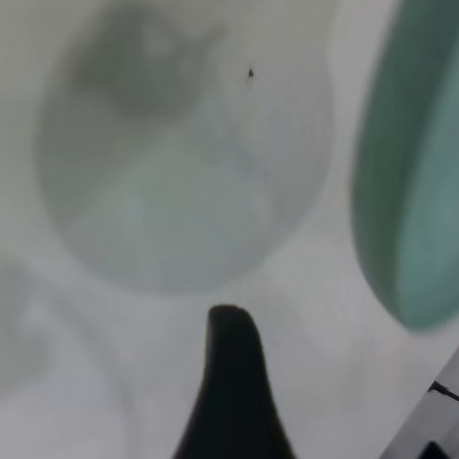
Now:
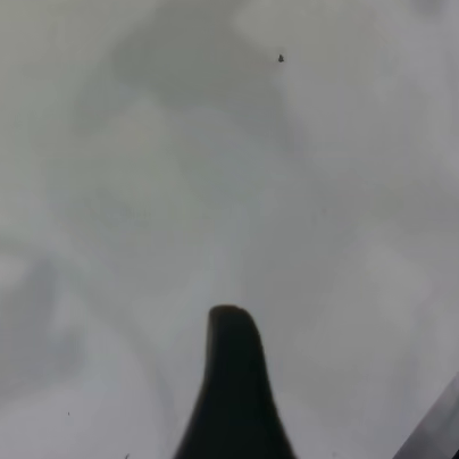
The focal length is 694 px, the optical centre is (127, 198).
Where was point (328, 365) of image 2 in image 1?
[295, 387]
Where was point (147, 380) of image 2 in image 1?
[109, 407]
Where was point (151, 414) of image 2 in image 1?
[114, 443]
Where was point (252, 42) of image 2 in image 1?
[222, 54]
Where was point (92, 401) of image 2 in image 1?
[52, 432]
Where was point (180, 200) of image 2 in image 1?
[146, 217]
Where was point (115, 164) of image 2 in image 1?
[79, 179]
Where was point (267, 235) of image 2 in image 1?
[235, 254]
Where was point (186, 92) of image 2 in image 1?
[154, 105]
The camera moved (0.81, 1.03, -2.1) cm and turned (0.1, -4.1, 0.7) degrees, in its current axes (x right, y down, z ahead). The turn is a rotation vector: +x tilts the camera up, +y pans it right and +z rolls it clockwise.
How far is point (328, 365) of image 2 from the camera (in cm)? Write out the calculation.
Match in image 1: (295, 387)
Lens distortion: small
Without the rotation = (295, 387) rotated by (-0.1, 4.1, -0.7) degrees = (351, 390)
Shift in y = 390 - 365 = 25 px
Pixels from centre = 390 - 198 = 192 px
Depth = (focal length × move down - pixels from centre × move ahead) / shift = (694 × 1.03 - 192 × (-2.1)) / 25 = (714.82 - (-403.2)) / 25 = 1118.02 / 25 = 44.7 cm
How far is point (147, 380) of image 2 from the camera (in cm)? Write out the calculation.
Match in image 1: (109, 407)
Lens distortion: small
Without the rotation = (109, 407) rotated by (-0.1, 4.1, -0.7) degrees = (161, 408)
Shift in y = 408 - 380 = 28 px
Pixels from centre = 408 - 198 = 210 px
Depth = (focal length × move down - pixels from centre × move ahead) / shift = (694 × 1.03 - 210 × (-2.1)) / 28 = (714.82 - (-441)) / 28 = 1155.82 / 28 = 41.3 cm
